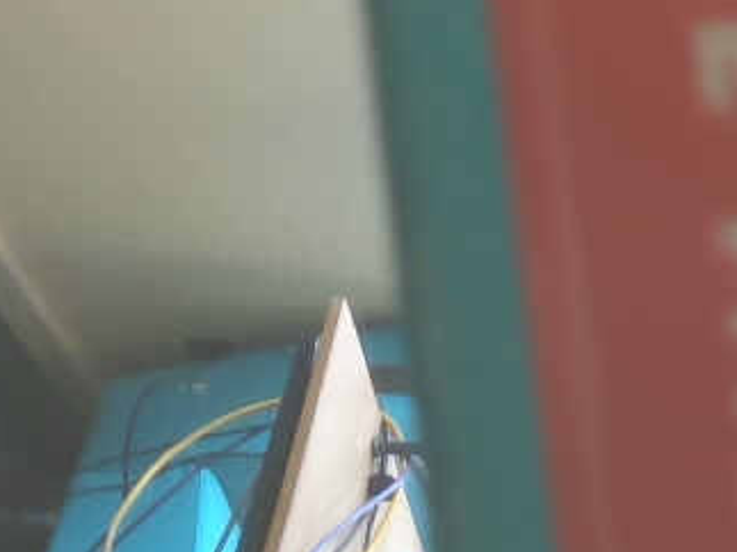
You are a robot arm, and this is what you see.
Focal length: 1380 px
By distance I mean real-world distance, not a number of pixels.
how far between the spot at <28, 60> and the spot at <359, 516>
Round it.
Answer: Straight line: 81 centimetres.
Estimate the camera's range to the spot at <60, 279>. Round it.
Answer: The camera is 199 centimetres from the spot at <60, 279>.
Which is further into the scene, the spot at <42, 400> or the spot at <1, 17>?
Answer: I think the spot at <42, 400>.
